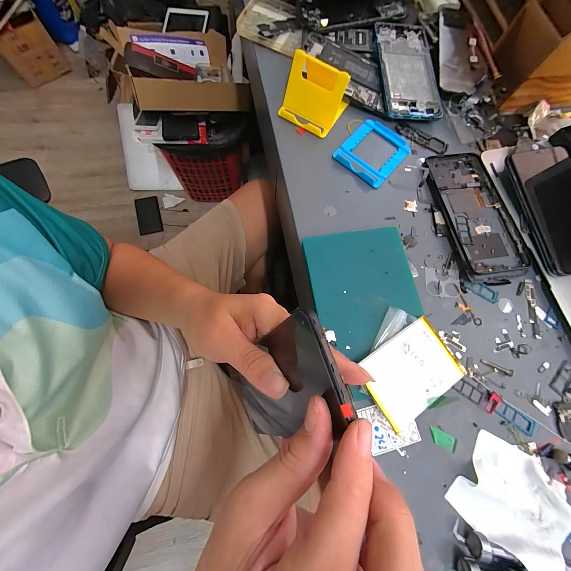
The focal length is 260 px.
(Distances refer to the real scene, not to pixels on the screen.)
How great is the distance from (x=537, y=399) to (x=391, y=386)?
6.38 inches

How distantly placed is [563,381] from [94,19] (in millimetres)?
2220

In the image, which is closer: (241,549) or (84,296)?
(241,549)

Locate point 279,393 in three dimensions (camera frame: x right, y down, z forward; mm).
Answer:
(-4, 71, 172)

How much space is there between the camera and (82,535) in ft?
0.738

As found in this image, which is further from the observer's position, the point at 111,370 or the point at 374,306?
the point at 111,370

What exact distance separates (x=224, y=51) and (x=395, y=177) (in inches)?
32.76

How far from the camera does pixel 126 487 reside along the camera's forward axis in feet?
0.898

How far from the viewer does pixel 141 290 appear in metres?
0.313

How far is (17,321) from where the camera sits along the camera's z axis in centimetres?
20.6

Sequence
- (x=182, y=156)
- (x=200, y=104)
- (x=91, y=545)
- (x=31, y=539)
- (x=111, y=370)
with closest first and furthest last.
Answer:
1. (x=31, y=539)
2. (x=91, y=545)
3. (x=111, y=370)
4. (x=200, y=104)
5. (x=182, y=156)

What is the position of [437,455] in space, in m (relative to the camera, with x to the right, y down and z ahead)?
(0.141, 0.157, 0.239)

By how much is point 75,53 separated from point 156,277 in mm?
1768

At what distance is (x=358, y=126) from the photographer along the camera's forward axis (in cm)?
33.7

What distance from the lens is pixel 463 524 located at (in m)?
0.224

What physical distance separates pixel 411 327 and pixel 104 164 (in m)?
1.378

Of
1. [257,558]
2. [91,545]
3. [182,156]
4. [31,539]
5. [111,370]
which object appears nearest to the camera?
[257,558]

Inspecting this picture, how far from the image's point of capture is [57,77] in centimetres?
121.6

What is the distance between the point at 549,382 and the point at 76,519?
0.465m

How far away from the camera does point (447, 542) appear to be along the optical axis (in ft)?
0.726

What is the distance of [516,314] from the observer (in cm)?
28.2

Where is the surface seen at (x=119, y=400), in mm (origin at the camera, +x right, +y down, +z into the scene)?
(-191, 133, 301)

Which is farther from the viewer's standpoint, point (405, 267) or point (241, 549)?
point (405, 267)
